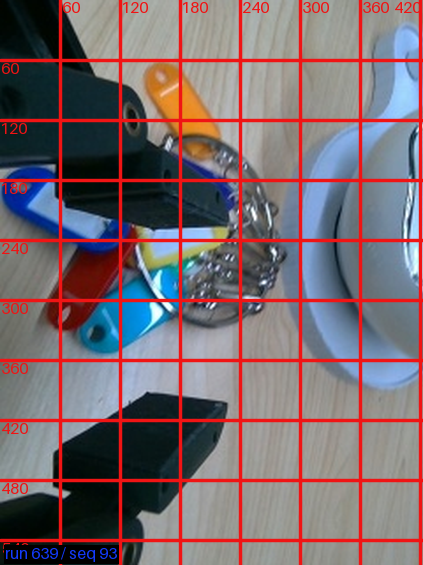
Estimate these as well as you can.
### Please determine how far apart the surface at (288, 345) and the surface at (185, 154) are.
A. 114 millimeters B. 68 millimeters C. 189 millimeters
A

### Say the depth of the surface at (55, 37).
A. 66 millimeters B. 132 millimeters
A

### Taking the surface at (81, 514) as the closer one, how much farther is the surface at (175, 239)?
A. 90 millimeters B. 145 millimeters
A

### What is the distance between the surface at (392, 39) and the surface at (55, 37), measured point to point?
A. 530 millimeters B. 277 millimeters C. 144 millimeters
B

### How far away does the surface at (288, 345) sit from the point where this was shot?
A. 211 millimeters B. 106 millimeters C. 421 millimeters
A

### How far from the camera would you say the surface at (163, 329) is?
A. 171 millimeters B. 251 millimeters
A

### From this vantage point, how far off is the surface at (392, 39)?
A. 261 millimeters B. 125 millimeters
A

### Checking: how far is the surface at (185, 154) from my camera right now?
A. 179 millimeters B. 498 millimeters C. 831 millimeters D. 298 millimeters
A

